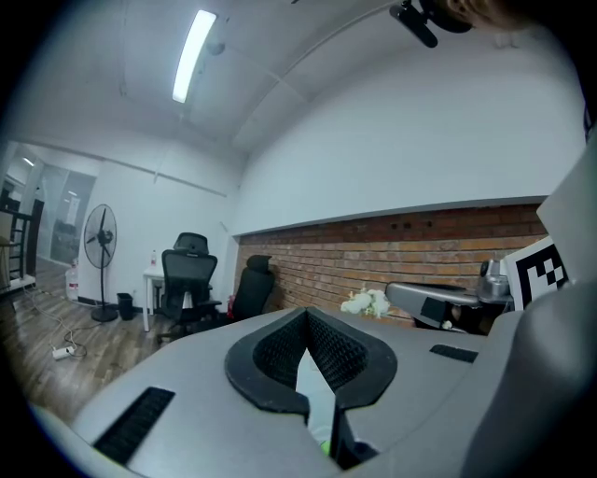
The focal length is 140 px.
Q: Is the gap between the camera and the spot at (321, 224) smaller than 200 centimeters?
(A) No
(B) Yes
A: (B) Yes
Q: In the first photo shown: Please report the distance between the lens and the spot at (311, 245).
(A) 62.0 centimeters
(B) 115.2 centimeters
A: (B) 115.2 centimeters
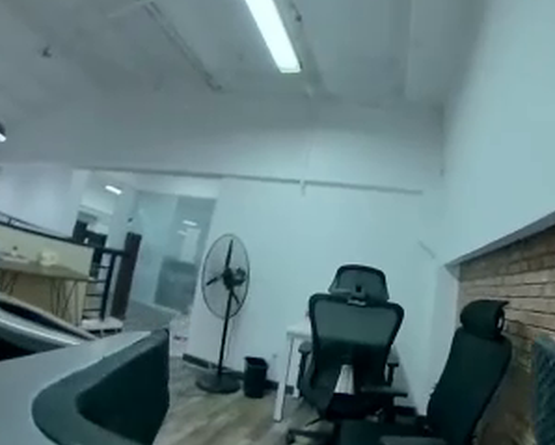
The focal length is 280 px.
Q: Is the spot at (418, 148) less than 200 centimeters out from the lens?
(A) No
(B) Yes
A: (A) No
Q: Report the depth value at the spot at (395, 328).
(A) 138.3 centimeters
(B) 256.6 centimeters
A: (A) 138.3 centimeters
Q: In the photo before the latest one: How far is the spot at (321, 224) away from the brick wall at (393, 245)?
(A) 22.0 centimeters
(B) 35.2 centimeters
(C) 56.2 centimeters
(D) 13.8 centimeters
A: (C) 56.2 centimeters
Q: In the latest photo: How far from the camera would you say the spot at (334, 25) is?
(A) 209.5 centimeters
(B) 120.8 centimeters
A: (A) 209.5 centimeters
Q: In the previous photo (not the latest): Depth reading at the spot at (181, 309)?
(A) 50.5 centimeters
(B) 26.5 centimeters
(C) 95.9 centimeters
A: (C) 95.9 centimeters
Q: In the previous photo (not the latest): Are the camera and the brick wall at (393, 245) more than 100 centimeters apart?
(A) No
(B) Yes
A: (A) No
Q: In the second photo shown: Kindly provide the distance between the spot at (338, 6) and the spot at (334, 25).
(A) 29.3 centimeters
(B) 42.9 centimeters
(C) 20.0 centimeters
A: (C) 20.0 centimeters
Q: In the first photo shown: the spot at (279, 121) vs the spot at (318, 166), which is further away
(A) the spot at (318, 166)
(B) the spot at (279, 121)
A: (B) the spot at (279, 121)
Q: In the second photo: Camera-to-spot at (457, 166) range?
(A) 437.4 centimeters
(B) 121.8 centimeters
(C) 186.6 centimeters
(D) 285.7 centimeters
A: (C) 186.6 centimeters
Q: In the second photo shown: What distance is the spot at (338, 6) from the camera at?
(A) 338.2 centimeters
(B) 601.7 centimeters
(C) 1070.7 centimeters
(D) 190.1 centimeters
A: (D) 190.1 centimeters
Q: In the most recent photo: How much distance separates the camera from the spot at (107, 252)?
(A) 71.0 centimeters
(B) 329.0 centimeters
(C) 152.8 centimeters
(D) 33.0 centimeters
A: (B) 329.0 centimeters
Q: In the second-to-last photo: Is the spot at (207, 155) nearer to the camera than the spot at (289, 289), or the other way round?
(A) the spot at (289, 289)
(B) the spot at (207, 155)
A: (A) the spot at (289, 289)
